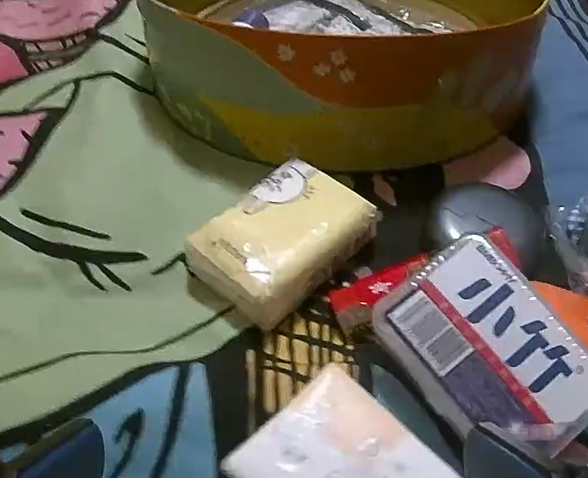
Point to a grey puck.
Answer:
(487, 219)

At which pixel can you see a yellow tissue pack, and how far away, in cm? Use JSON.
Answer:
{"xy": [281, 242], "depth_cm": 24.6}

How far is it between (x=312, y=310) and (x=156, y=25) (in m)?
0.179

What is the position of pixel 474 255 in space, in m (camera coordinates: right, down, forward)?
(0.068, 0.005, 0.209)

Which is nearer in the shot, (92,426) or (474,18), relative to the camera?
(92,426)

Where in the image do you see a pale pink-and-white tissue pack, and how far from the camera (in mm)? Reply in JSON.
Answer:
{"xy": [349, 476], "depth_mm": 173}

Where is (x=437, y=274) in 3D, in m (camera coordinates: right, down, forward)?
(0.053, 0.013, 0.208)

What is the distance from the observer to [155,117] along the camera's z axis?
341 millimetres

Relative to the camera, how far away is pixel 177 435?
20.3cm

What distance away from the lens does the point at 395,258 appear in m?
0.273

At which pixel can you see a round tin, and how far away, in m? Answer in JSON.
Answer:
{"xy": [341, 100], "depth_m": 0.274}

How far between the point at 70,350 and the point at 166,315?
1.84 inches

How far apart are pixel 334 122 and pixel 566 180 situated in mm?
139

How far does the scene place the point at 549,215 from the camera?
281mm

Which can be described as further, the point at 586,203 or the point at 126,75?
the point at 126,75

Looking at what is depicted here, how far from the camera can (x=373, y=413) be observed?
185 mm

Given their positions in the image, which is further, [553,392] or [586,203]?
[586,203]

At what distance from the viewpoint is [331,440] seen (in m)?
0.179

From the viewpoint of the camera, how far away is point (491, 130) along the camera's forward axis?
0.317m

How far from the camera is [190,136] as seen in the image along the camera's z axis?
332 mm

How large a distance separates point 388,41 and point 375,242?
98 mm
